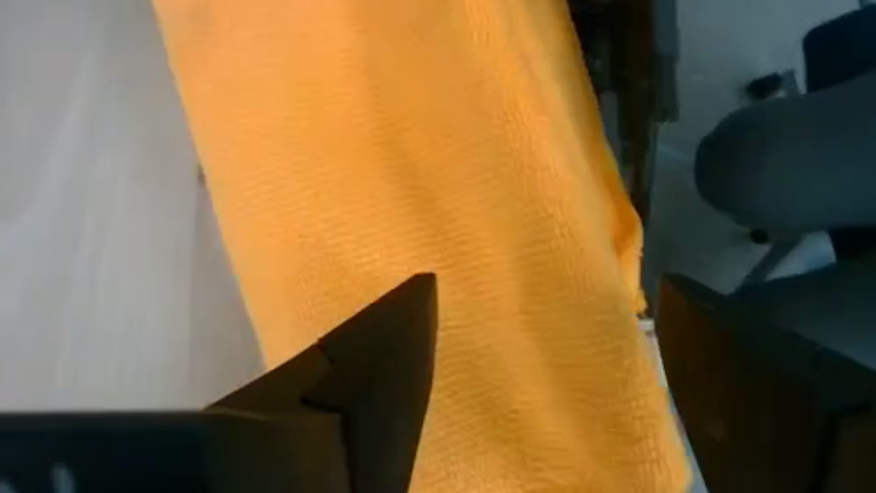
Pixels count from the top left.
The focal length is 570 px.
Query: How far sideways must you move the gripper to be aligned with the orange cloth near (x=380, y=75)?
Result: 39 millimetres to the left
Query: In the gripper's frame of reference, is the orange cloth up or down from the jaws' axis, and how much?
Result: 38 millimetres up
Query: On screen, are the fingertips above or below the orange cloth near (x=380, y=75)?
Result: below
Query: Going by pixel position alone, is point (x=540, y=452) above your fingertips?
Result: no
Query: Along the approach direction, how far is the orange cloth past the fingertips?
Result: approximately 45 millimetres
